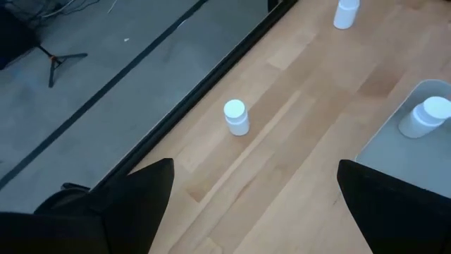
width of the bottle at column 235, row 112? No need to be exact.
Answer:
4cm or so.
